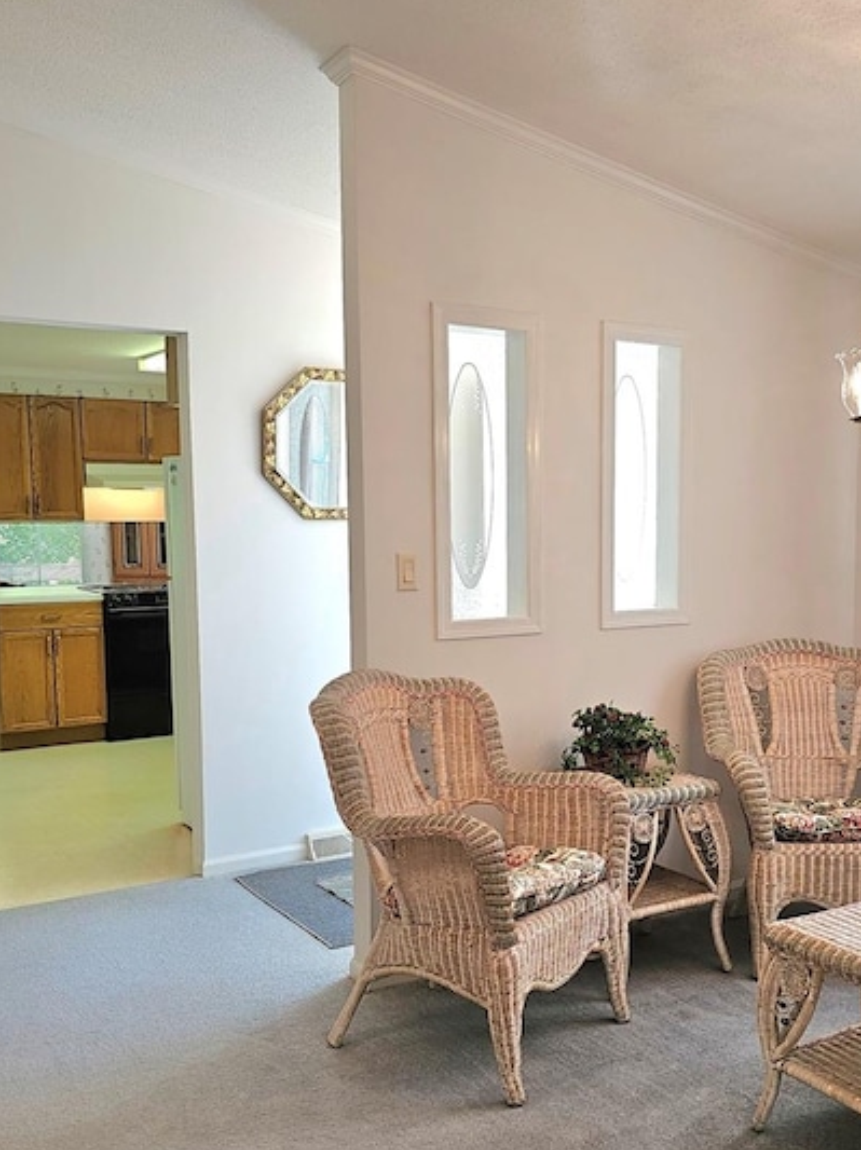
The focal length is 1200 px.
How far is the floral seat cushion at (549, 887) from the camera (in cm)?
316.4
